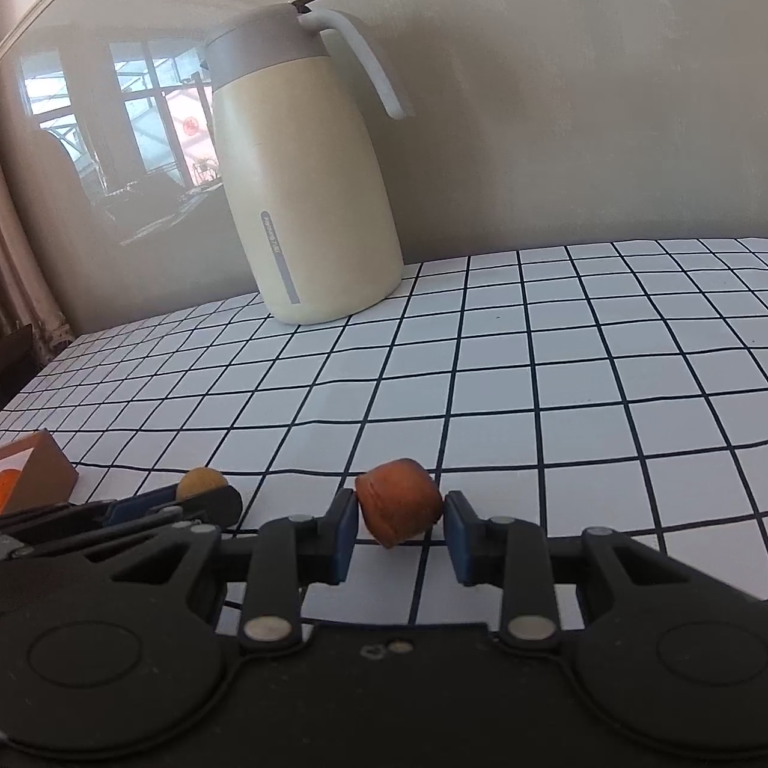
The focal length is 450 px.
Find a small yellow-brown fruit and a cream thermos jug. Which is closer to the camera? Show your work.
Small yellow-brown fruit: pixel (400, 500), depth ≈ 13.7 cm
Cream thermos jug: pixel (300, 172), depth ≈ 29.3 cm
Comparison: 13.7 < 29.3
Answer: small yellow-brown fruit
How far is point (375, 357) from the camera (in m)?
0.298
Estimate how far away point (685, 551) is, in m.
0.136
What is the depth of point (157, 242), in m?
0.496
